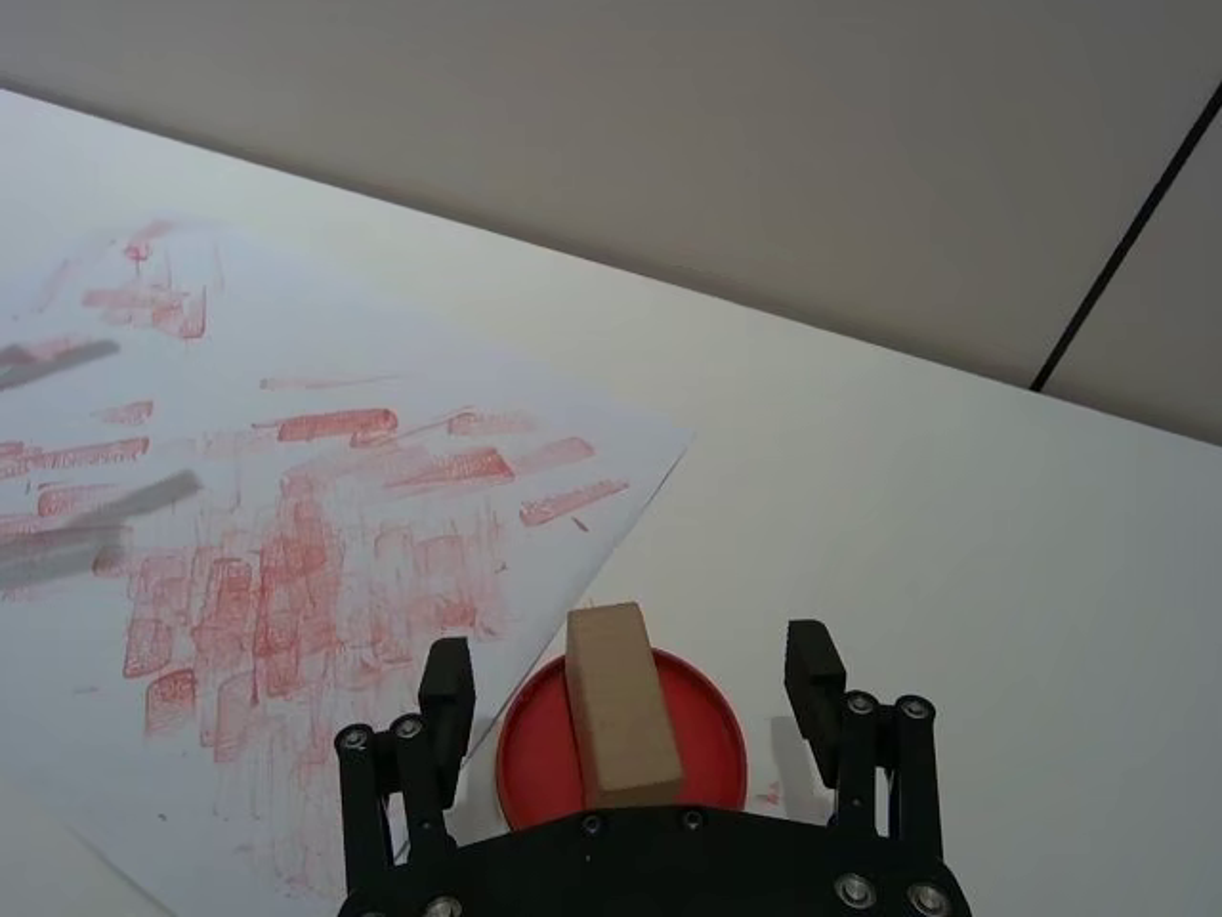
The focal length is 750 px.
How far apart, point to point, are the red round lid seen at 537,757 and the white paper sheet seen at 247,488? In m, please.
0.138 metres
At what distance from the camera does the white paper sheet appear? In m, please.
0.254 metres
